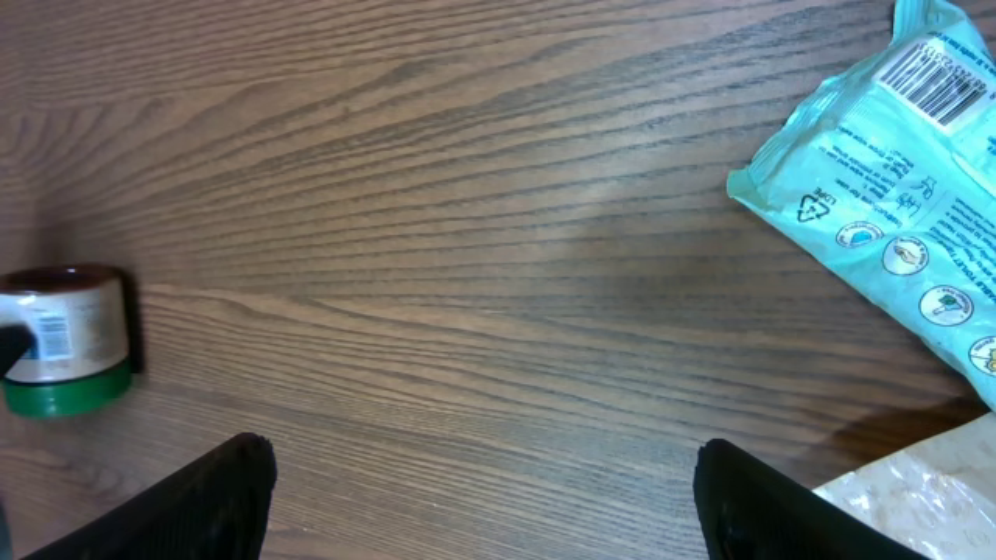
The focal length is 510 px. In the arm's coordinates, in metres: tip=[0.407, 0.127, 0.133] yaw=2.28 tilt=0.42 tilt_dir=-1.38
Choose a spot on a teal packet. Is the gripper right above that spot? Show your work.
Teal packet: at (869, 181)
Going straight down, the gripper lands at: (611, 293)
Error right in the image ≈ 0.082 m
Error up in the image ≈ 0.051 m
Image right, in the arm's axes = (cos(yaw), sin(yaw)) = (cos(2.28), sin(2.28)) = (-0.651, 0.759)
Image up, in the arm's axes = (-sin(yaw), cos(yaw)) = (-0.759, -0.651)
Move = error right × image right + error up × image up = 0.082 × (-0.651, 0.759) + 0.051 × (-0.759, -0.651) = (-0.092, 0.029) m
Target = tip + move = (0.407, 0.127) + (-0.092, 0.029) = (0.315, 0.156) m
Distance to move = √((-0.092)² + 0.029²) = 0.096 m
Lined up (within 0.02 m)? 0.096 ≥ 0.02, so no
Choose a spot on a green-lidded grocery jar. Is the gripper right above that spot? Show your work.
Green-lidded grocery jar: at (67, 378)
Going straight down, the gripper lands at: (611, 293)
Error right in the image ≈ -0.324 m
Error up in the image ≈ -0.078 m
Image right, in the arm's axes = (cos(yaw), sin(yaw)) = (cos(2.28), sin(2.28)) = (-0.651, 0.759)
Image up, in the arm's axes = (-sin(yaw), cos(yaw)) = (-0.759, -0.651)
Move = error right × image right + error up × image up = -0.324 × (-0.651, 0.759) + (-0.078) × (-0.759, -0.651) = (0.270, -0.195) m
Target = tip + move = (0.407, 0.127) + (0.270, -0.195) = (0.677, -0.068) m
Distance to move = √(0.270² + (-0.195)²) = 0.333 m
Lined up (within 0.02 m)? 0.333 ≥ 0.02, so no
